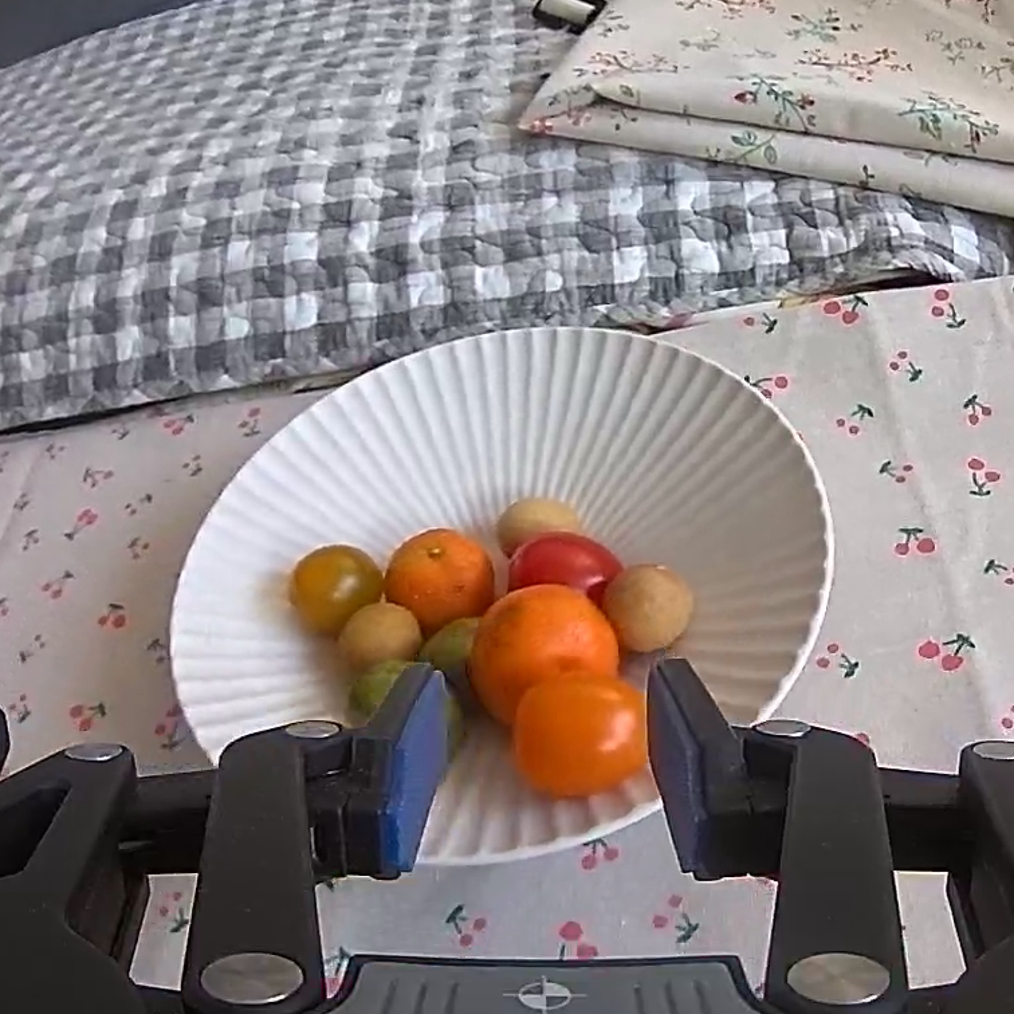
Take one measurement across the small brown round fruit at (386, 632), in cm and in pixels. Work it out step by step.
Actual size: about 2.7 cm
Edge pixels: (337, 645), (419, 625)
Apparent size = sqrt((419 - 337)^2 + (645 - 625)^2) = 84 px
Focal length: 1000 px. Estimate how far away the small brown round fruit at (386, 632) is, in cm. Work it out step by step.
Distance from the camera = focal length * actual size / apparent size = 1000 * 2.7 / 84 = 32.1 cm
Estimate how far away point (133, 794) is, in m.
0.085
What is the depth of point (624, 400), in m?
0.363
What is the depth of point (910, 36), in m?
0.485
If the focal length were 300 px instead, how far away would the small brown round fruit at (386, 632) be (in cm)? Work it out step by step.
Distance from the camera = focal length * actual size / apparent size = 300 * 2.7 / 84 = 9.6 cm
